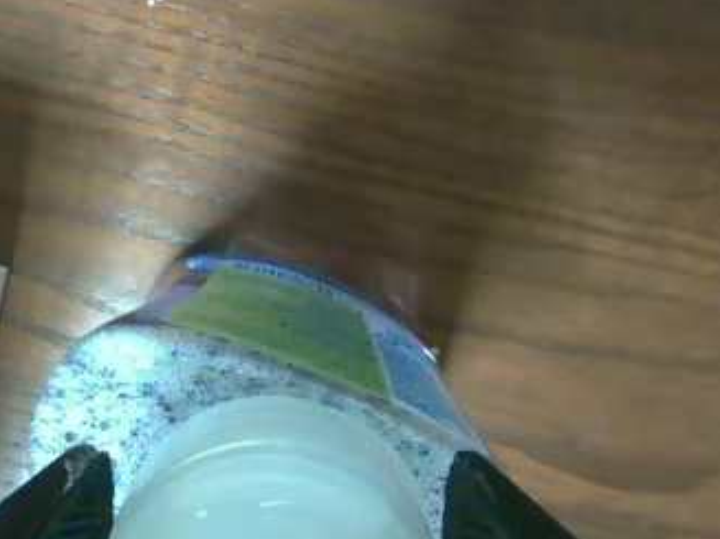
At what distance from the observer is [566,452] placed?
0.217 m

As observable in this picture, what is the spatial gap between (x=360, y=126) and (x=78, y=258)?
8.9cm

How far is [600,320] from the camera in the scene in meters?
0.212

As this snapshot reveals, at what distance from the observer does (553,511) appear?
0.723ft

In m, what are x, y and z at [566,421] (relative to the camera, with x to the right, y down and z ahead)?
(0.059, 0.044, 0.216)

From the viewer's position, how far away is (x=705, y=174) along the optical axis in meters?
0.207

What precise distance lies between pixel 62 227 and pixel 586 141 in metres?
0.149

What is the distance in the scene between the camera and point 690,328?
0.702 ft

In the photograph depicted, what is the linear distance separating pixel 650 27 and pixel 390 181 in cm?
8.0

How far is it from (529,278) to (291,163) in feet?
0.243

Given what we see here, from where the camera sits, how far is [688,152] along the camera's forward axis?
0.206 metres

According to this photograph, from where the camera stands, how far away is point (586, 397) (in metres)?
0.215

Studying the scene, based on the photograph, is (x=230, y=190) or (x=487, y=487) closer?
(x=487, y=487)

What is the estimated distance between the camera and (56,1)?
0.186 metres

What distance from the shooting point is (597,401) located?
21.6 centimetres

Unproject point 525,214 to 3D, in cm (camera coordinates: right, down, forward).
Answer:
(4.5, -1.5, 20.5)

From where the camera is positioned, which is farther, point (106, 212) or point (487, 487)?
point (106, 212)

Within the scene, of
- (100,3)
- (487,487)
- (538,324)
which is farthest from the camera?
(538,324)

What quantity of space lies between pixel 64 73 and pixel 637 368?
182mm

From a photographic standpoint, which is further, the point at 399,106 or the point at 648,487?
the point at 648,487

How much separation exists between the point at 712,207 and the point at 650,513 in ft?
0.296

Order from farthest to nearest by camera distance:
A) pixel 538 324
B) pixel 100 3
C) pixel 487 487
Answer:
pixel 538 324, pixel 100 3, pixel 487 487

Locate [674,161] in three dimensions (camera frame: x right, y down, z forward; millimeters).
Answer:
(85, -30, 206)
